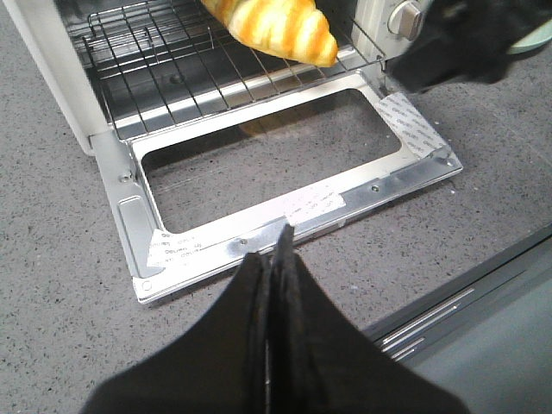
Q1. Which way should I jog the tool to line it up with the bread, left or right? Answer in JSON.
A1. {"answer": "right"}

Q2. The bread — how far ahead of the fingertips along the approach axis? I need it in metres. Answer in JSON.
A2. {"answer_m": 0.275}

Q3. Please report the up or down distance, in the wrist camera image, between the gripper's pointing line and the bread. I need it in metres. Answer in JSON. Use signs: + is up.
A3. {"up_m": 0.072}

